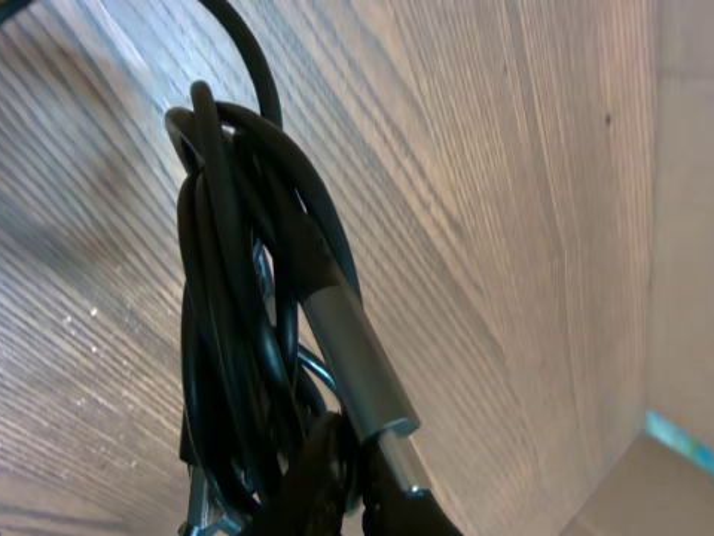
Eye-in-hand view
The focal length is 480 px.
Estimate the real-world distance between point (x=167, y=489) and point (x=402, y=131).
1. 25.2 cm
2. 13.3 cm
1

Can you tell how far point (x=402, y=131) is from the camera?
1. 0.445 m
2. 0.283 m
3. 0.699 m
2

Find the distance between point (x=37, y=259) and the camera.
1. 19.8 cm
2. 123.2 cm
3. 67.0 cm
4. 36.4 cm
1

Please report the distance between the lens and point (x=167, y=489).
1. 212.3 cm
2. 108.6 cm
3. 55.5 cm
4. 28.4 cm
4

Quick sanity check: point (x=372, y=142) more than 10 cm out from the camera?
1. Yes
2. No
1

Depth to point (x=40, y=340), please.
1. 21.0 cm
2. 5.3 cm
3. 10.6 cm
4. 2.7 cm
1

